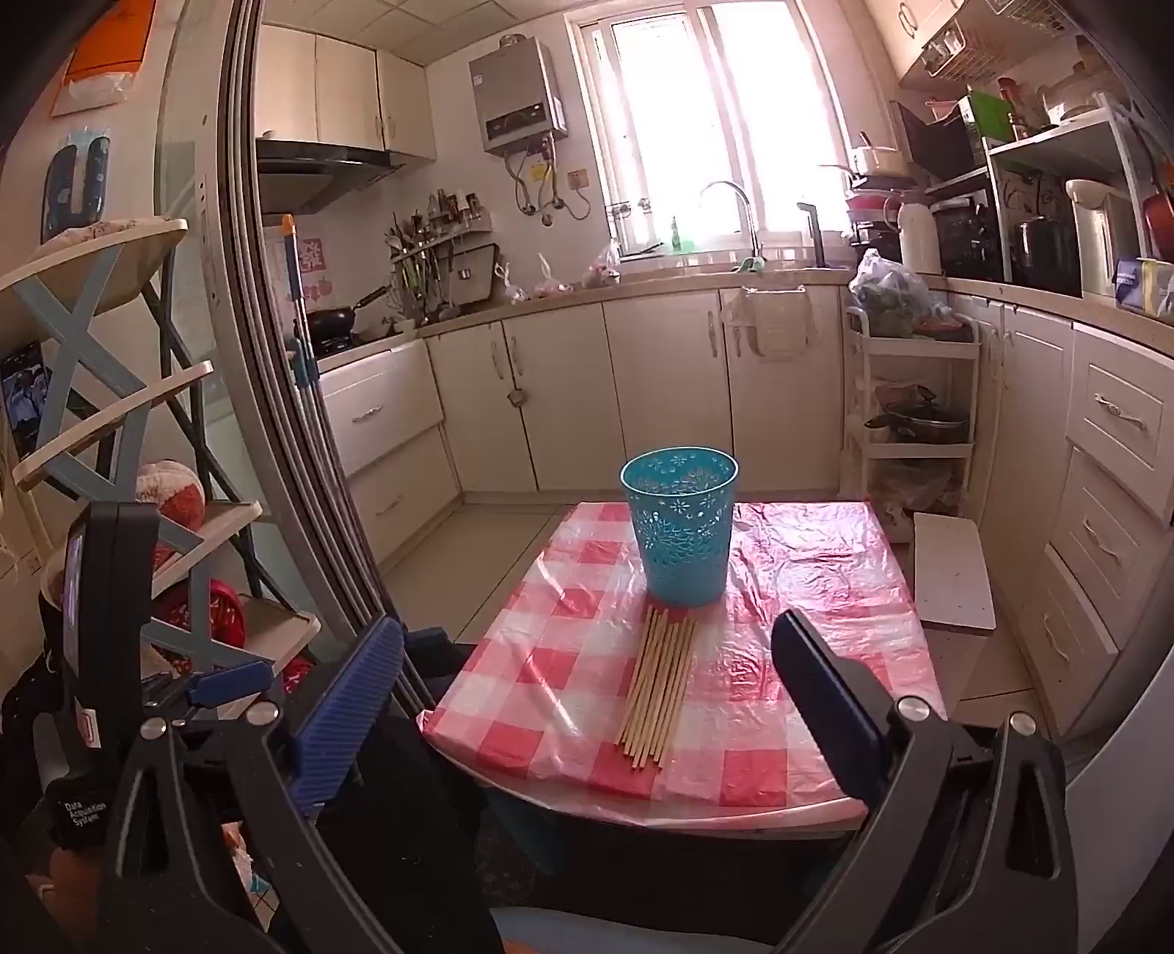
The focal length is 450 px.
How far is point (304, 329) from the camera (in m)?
0.611
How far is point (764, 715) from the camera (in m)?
0.352
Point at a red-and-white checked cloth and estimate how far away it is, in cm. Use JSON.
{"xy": [532, 713], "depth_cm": 40.6}
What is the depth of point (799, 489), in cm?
140.3
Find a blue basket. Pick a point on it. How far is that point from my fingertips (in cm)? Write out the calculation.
Where the fingertips would meet: pixel (590, 615), depth ≈ 12.9 cm
Blue basket: pixel (682, 571), depth ≈ 49.4 cm
Forward = object depth - fingertip depth = 49.4 - 12.9 = 36.5 cm
Right of the fingertips ≈ 10.6 cm
Down from the fingertips ≈ 5.3 cm
Total distance = sqrt(forward^2 + right^2 + down^2) = sqrt(36.5^2 + 10.6^2 + 5.3^2) = 38.4 cm
